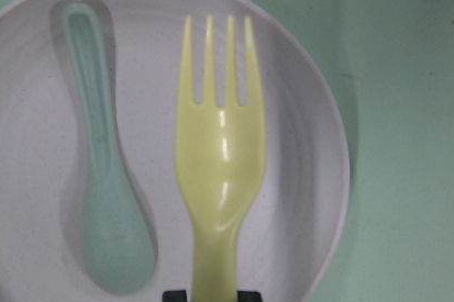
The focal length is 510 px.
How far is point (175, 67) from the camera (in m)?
0.246
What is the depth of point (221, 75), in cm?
18.3
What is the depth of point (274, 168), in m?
0.254
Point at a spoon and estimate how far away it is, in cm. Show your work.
Position in the image: (117, 239)
Opposite edges: (66, 8), (127, 293)
Apparent size = √((127 - 66)² + (293 - 8)²) = 291 px
Actual size ≈ 14.6 cm
Depth = focal length × actual size / apparent size = 510 × 14.6 / 291 = 25.6 cm
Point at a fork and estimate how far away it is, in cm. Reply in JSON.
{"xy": [221, 137], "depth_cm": 16.1}
